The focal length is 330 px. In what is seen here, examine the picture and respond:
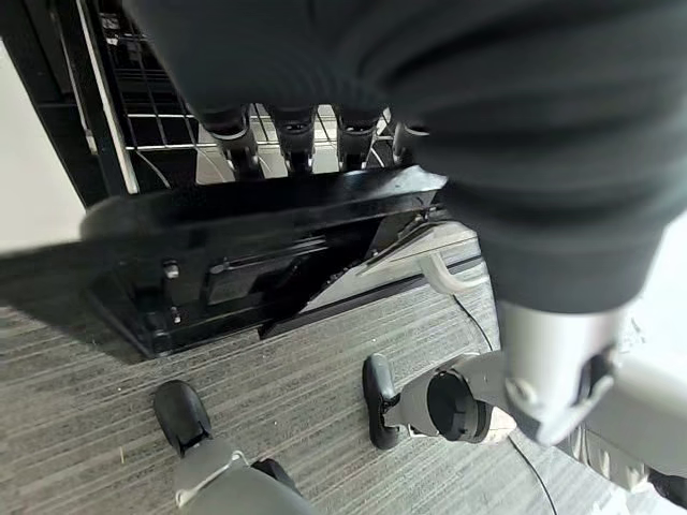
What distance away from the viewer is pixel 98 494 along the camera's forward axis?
51.1 centimetres

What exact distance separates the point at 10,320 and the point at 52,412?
16.3 cm

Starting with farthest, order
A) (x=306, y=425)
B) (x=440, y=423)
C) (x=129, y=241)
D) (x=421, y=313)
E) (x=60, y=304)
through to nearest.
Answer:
(x=421, y=313)
(x=306, y=425)
(x=440, y=423)
(x=60, y=304)
(x=129, y=241)

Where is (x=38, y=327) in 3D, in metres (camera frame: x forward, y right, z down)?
(0.542, -0.508, 0.084)

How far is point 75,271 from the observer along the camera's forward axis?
0.105m

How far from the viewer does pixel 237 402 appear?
0.636 metres

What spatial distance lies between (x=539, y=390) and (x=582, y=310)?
1.52 inches

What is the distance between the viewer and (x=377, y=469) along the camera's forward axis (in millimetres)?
714

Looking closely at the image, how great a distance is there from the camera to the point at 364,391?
0.750 m

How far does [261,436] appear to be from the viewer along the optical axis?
0.636 metres

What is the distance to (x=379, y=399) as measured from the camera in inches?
28.42

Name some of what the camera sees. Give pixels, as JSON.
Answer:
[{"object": "dishwasher drawer", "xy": [259, 252]}]

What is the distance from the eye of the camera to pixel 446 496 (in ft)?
2.504

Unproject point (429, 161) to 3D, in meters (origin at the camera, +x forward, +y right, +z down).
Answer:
(0.068, 0.016, -0.023)

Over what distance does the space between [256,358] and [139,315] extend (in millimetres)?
480

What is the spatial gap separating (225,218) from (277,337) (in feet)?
2.058

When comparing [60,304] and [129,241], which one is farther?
[60,304]

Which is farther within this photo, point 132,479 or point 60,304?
point 132,479
